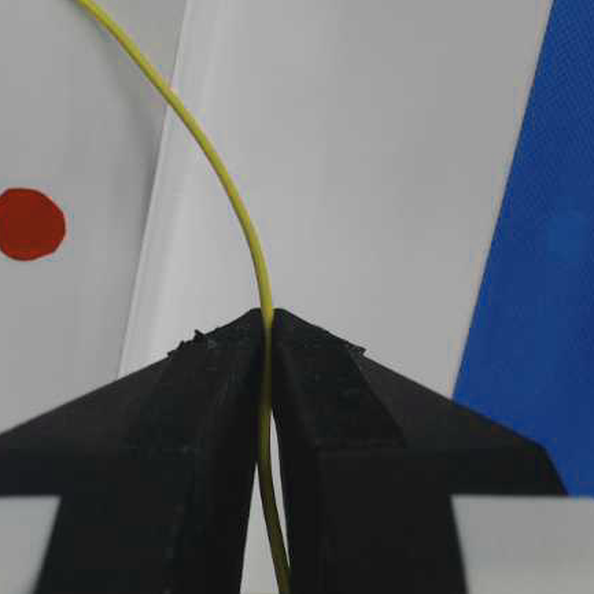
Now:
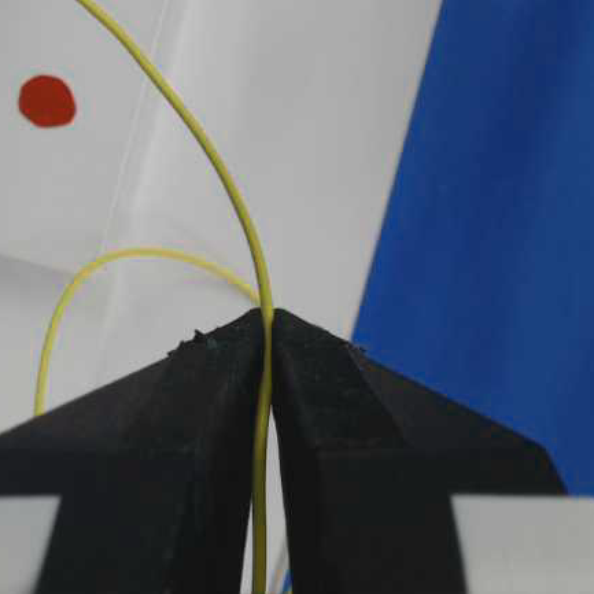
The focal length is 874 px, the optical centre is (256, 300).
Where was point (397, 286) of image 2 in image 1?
hidden
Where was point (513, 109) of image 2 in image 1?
[589, 376]
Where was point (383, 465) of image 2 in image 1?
on the gripper
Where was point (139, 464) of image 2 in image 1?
on the gripper
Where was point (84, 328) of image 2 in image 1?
out of view
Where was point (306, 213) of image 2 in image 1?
hidden
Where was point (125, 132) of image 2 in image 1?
hidden
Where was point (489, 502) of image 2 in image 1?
on the gripper
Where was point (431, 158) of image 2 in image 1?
hidden
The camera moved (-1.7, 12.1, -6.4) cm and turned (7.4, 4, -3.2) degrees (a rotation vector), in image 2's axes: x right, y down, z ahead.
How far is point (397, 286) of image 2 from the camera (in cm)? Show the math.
Same point in image 1: hidden, so can't triangulate
Depth ~ 30.3 cm
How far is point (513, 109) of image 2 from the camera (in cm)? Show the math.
Same point in image 1: (589, 376)
Lens distortion: small
Without the rotation = (589, 376) rotated by (-7.4, -4, 3.2) degrees = (519, 505)
Parallax in y = 505 - 109 = 396 px
Pixels from centre = 505 - 300 = 205 px
Depth = (focal length * move down - pixels from centre * move ahead) / parallax = (874 * 12.1 - 205 * (-6.4)) / 396 = (10575.4 - (-1312)) / 396 = 11887.4 / 396 = 30.0 cm
